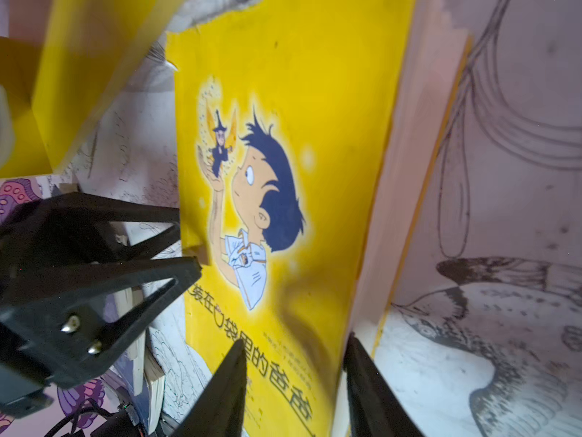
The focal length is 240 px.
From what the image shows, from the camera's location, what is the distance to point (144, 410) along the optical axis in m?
0.354

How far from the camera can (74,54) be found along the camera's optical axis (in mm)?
232

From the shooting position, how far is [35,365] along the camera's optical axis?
125mm

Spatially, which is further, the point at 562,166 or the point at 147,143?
the point at 147,143

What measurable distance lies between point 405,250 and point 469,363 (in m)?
0.045

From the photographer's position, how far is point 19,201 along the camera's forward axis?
1.988ft

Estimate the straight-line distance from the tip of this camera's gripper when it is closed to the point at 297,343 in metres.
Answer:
0.015

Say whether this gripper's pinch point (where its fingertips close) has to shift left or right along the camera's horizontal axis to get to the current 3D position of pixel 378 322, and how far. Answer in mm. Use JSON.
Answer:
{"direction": "right", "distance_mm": 39}

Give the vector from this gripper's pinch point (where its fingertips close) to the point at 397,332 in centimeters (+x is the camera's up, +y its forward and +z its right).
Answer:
(0.2, 1.2, 4.6)

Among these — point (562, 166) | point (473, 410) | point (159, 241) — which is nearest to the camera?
point (562, 166)

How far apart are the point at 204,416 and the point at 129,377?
0.346 m

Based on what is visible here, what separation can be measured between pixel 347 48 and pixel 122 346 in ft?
0.573

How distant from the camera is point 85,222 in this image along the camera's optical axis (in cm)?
16.0

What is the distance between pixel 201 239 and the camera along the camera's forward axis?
6.22 inches

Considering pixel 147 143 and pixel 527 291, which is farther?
pixel 147 143

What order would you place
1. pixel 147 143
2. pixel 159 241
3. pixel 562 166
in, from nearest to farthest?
pixel 562 166 → pixel 159 241 → pixel 147 143

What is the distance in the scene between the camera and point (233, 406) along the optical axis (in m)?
0.077

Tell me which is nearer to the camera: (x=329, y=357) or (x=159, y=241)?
(x=329, y=357)

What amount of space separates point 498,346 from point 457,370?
0.76 inches

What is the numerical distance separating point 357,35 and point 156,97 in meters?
0.170

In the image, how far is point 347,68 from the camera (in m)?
0.071

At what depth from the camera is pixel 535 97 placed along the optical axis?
6.6 cm

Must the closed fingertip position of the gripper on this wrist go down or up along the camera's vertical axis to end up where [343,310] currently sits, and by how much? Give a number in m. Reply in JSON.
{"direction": "up", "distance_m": 0.017}

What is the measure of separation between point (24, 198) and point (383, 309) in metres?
0.863

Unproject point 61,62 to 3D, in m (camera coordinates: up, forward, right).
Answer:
(0.154, 0.258, -0.242)

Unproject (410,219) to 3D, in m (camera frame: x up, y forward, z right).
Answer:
(0.000, 0.093, 0.045)

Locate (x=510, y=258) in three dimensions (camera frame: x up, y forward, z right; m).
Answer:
(-0.012, 0.077, 0.070)
